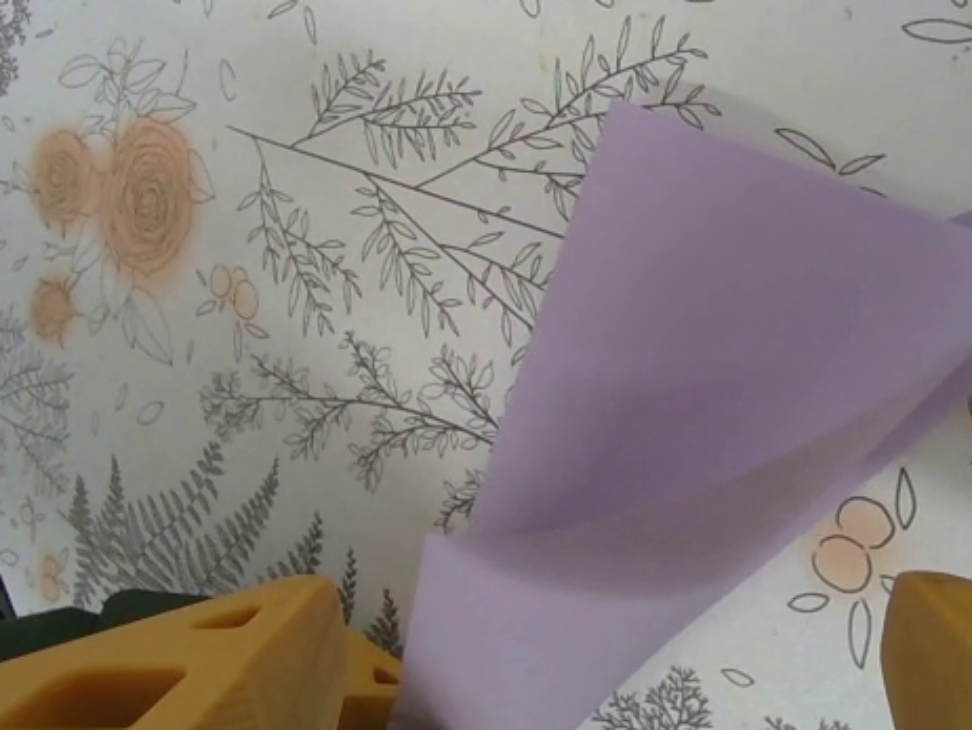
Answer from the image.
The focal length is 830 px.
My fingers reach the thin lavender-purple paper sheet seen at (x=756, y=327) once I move 0.022 metres right, 0.013 metres up and 0.045 metres forward.
